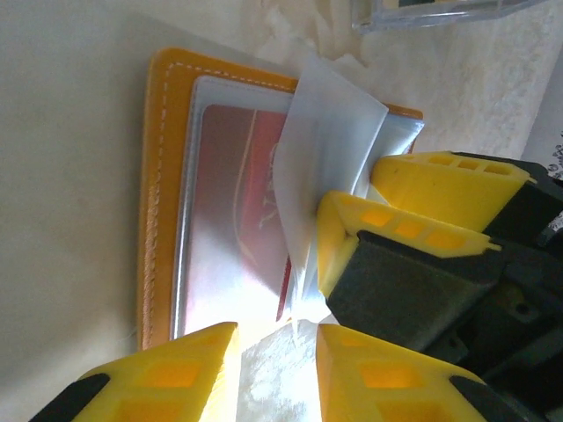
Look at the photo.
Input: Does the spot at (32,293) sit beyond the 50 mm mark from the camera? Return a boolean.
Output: true
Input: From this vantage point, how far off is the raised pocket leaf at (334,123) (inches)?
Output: Around 5 in.
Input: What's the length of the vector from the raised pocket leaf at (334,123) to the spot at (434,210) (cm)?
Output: My estimate is 7 cm.
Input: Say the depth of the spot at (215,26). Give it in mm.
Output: The spot at (215,26) sits about 90 mm away.
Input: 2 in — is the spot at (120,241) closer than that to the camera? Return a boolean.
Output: false
